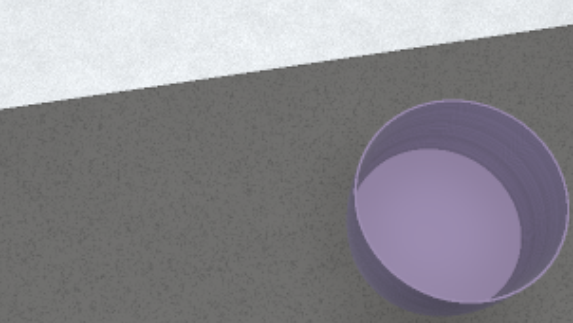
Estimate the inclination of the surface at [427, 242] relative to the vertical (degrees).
90
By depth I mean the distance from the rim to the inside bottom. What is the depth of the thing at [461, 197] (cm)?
6
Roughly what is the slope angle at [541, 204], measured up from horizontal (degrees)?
87
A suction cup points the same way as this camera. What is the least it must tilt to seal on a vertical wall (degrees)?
69
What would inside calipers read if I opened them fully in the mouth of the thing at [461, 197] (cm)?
12
